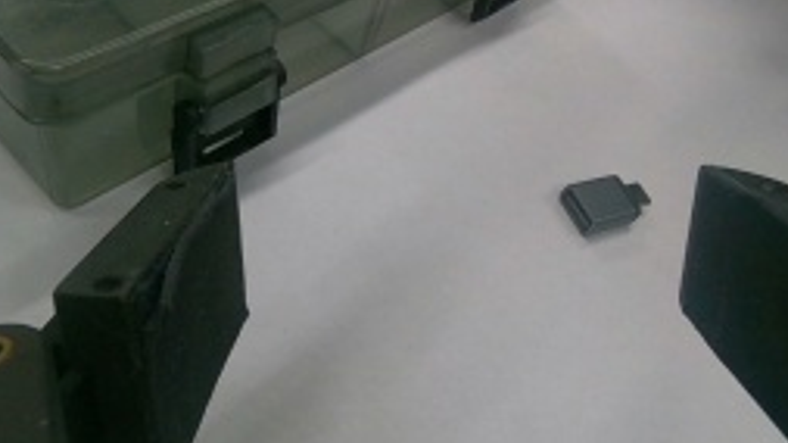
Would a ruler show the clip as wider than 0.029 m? no
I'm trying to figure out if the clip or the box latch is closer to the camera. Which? the box latch
